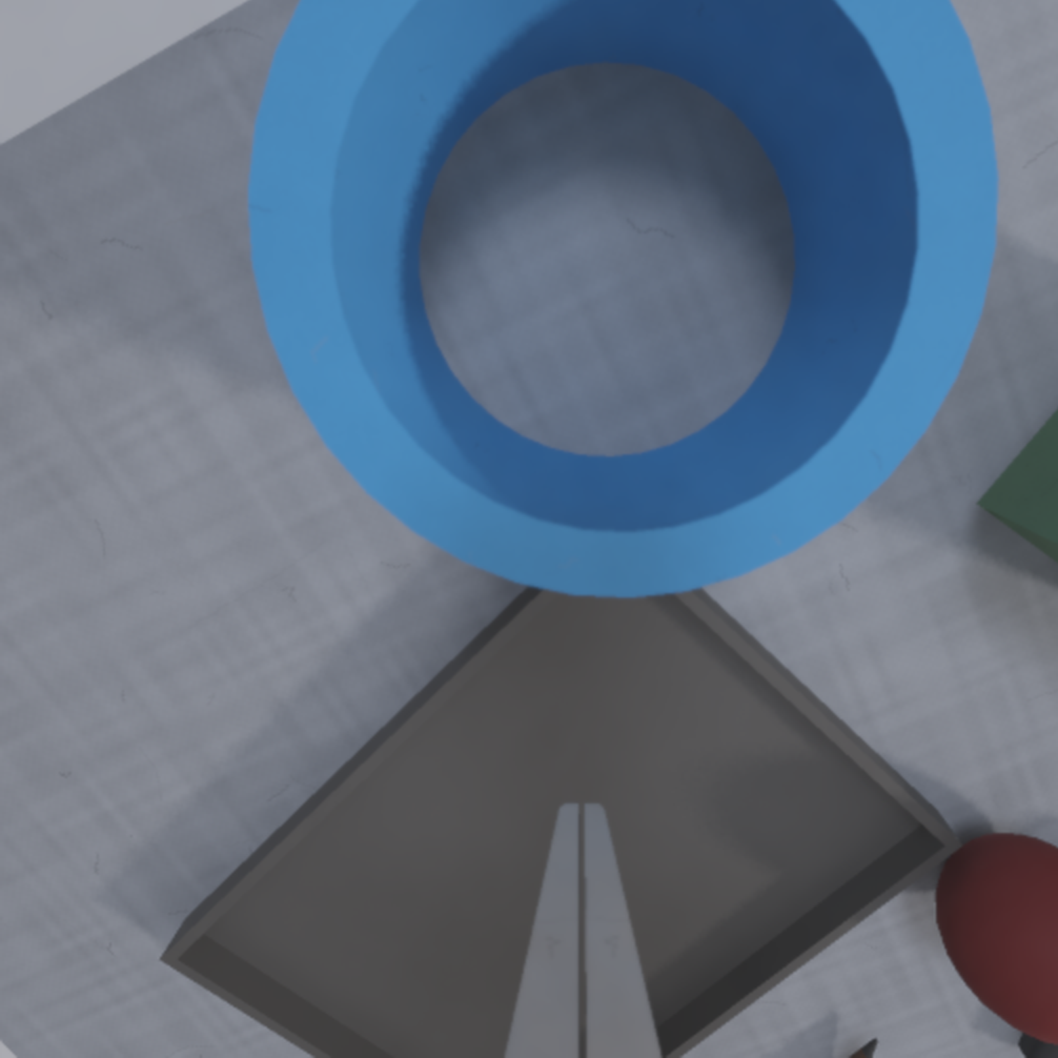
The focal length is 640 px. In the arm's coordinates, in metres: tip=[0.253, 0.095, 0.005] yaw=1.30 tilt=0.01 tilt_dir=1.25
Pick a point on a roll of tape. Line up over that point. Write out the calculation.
Roll of tape: pixel (714, 15)
Where the gripper would land: (579, 612)
Gap right in the image ≈ 0.021 m
Gap up in the image ≈ 0.108 m
Image right, in the arm's axes = (cos(yaw), sin(yaw)) = (cos(1.30), sin(1.30)) = (0.267, 0.964)
Image up, in the arm's axes = (-sin(yaw), cos(yaw)) = (-0.964, 0.267)
Move = gap right × image right + gap up × image up = 0.021 × (0.267, 0.964) + 0.108 × (-0.964, 0.267) = (-0.099, 0.049) m
Goal = tip + move = (0.253, 0.095) + (-0.099, 0.049) = (0.154, 0.144) m
Length of the move = √((-0.099)² + 0.049²) = 0.110 m
Lined up to begin with (within 0.02 m)? 0.110 ≥ 0.02, so no
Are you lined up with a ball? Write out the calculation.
Ball: pixel (1040, 939)
Where the gripper would land: (579, 612)
Gap right in the image ≈ 0.096 m
Gap up in the image ≈ -0.062 m
Image right, in the arm's axes = (cos(yaw), sin(yaw)) = (cos(1.30), sin(1.30)) = (0.267, 0.964)
Image up, in the arm's axes = (-sin(yaw), cos(yaw)) = (-0.964, 0.267)
Move = gap right × image right + gap up × image up = 0.096 × (0.267, 0.964) + (-0.062) × (-0.964, 0.267) = (0.085, 0.076) m
Goal = tip + move = (0.253, 0.095) + (0.085, 0.076) = (0.338, 0.171) m
Length of the move = √(0.085² + 0.076²) = 0.114 m
Lined up (within 0.02 m)? 0.114 ≥ 0.02, so no
